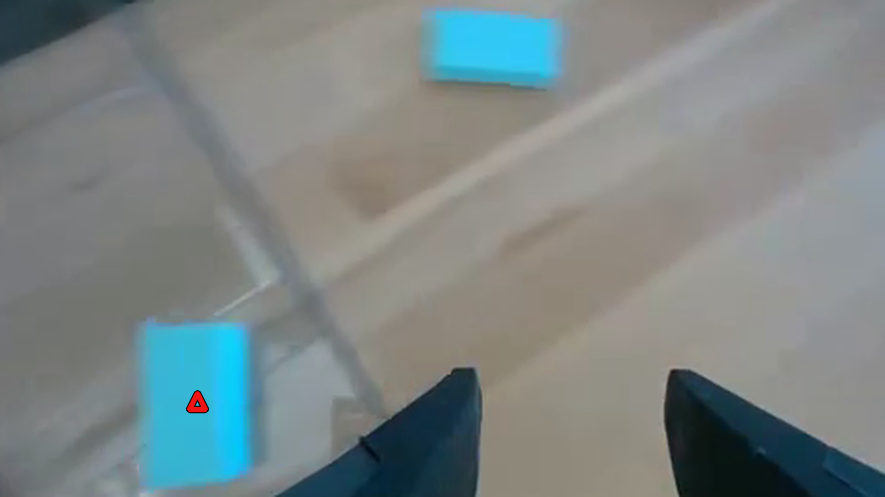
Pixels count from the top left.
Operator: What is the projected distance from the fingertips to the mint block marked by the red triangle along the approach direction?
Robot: about 0.11 meters
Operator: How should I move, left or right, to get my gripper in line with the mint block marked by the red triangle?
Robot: left
